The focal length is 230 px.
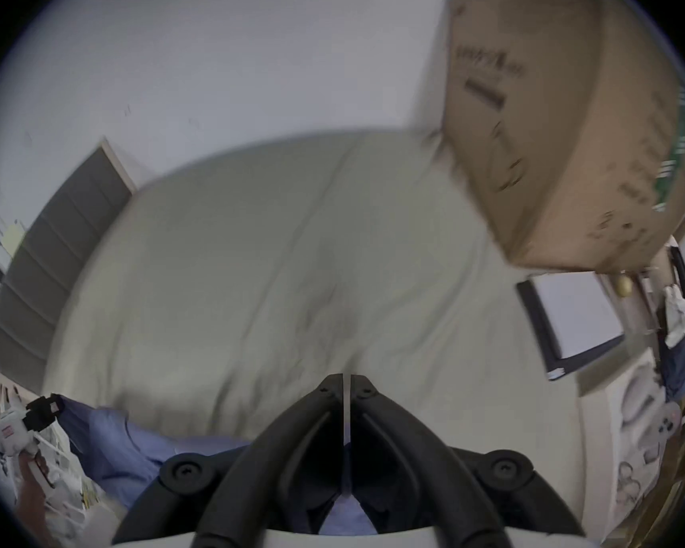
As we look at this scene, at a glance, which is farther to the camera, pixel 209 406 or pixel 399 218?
pixel 399 218

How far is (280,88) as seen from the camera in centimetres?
57.9

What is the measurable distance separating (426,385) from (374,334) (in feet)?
0.304

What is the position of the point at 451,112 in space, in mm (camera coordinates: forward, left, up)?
(523, -328, 493)

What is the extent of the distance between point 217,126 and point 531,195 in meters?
0.990

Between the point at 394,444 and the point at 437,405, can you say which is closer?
the point at 394,444

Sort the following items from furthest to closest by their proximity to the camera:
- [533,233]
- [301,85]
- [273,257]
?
[301,85] > [273,257] > [533,233]

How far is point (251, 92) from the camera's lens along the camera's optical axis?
0.583 meters

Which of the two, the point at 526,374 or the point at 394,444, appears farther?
the point at 526,374

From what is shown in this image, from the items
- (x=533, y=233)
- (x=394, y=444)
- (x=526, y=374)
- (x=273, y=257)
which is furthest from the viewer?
(x=273, y=257)

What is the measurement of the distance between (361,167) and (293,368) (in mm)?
467

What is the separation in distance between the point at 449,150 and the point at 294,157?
454mm

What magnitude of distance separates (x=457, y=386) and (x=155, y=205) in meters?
0.984

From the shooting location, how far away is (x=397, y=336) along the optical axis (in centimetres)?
28.0

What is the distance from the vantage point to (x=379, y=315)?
29.9 cm

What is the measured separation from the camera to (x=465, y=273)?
0.322 meters

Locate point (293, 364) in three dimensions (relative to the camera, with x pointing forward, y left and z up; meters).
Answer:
(0.272, 0.064, -0.116)

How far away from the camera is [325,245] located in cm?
38.0

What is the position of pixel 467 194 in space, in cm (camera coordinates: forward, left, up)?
(43.3, -27.4, 17.8)

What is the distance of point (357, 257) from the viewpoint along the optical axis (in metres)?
0.358

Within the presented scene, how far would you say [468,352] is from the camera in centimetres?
25.5

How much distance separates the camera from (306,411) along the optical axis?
0.247 ft

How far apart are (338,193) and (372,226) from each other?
125 mm
